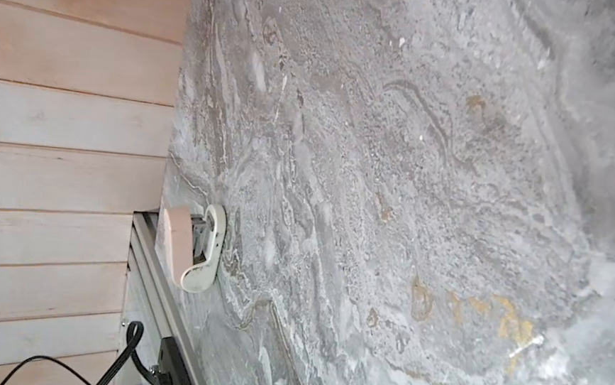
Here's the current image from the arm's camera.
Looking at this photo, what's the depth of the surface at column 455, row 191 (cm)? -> 17.3 cm
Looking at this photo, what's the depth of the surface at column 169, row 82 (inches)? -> 23.8 in
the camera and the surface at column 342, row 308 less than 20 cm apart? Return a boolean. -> False
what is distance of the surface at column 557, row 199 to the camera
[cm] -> 13.6 cm
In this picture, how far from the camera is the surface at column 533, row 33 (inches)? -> 5.8 in
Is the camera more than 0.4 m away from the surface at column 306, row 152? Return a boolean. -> False
